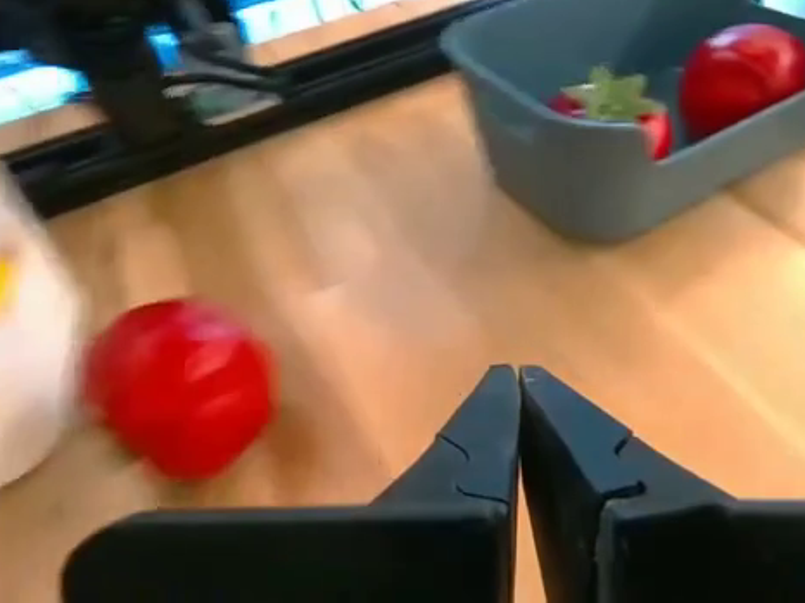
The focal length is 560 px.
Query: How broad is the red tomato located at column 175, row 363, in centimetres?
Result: 6.4 cm
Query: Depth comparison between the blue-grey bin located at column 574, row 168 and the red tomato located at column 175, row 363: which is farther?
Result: The blue-grey bin
